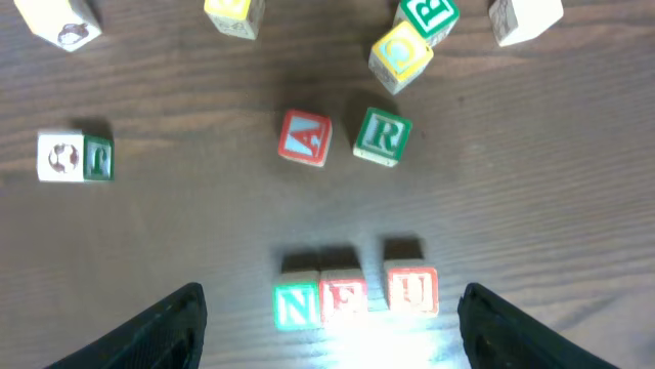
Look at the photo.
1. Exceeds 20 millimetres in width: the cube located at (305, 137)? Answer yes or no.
yes
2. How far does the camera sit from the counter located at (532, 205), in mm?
around 239 millimetres
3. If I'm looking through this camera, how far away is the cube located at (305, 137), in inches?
around 8.4 inches
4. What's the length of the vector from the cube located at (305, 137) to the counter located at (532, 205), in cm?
around 17.1 centimetres
